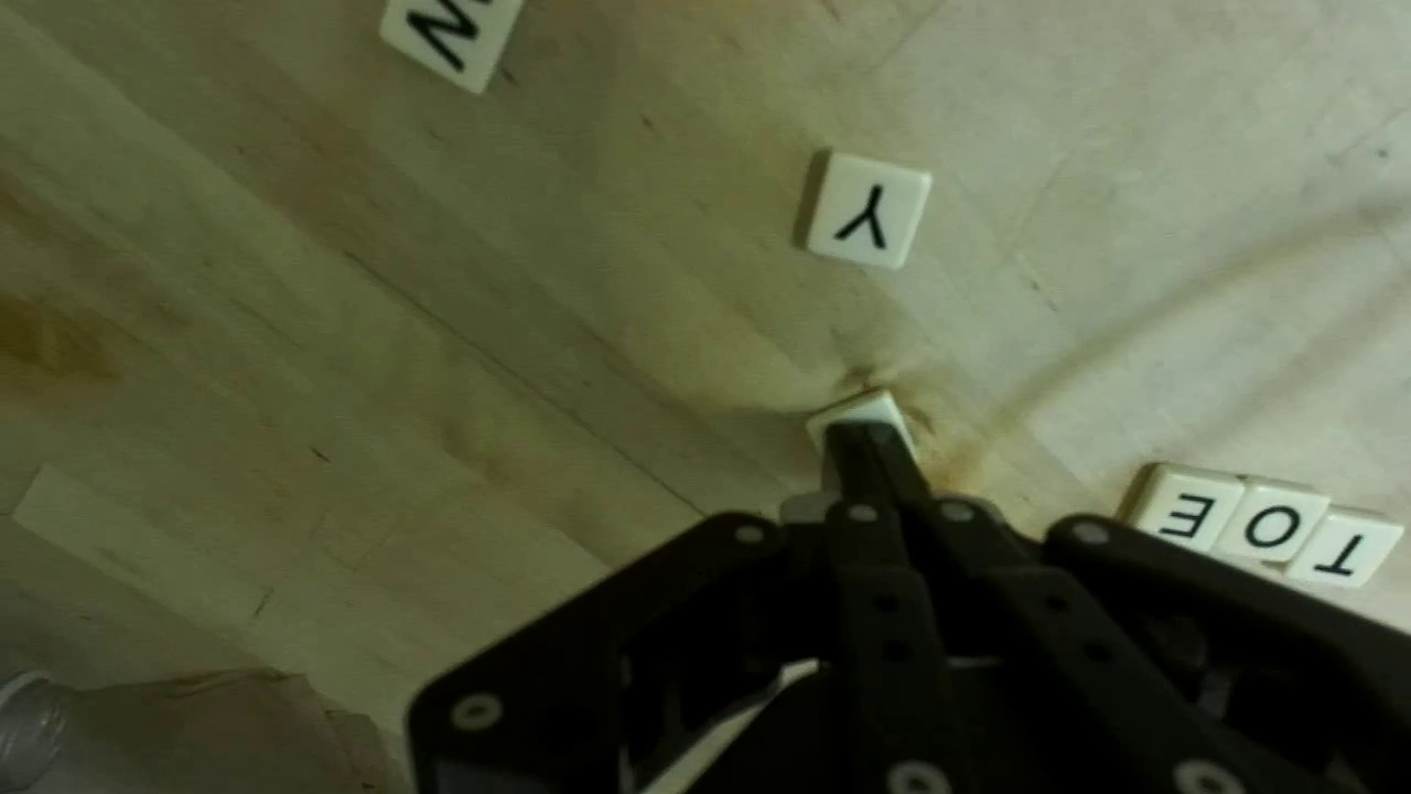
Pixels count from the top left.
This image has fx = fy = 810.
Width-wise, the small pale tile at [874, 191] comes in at 1.9 cm.
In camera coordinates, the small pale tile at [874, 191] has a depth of 14.5 cm.
